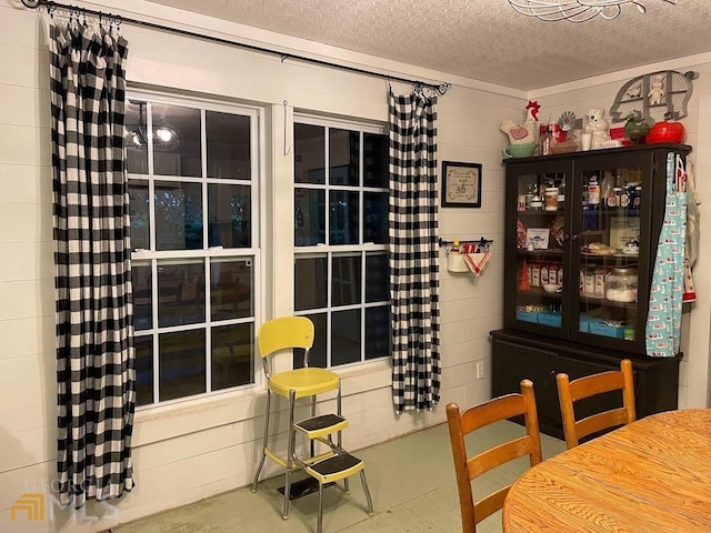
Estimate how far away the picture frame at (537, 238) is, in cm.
388.3
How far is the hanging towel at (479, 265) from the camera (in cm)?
377.3
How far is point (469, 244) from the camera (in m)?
3.896
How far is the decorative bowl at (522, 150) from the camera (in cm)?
386.3
